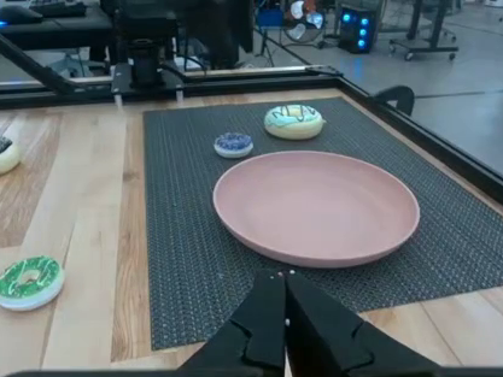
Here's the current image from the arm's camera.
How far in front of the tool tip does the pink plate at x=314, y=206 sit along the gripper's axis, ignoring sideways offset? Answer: 28.8 centimeters
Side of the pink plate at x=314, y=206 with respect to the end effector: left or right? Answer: Right
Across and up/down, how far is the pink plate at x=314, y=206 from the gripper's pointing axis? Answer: Right by 6.0 centimeters; down by 7.4 centimeters
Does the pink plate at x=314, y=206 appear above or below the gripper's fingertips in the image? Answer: Above
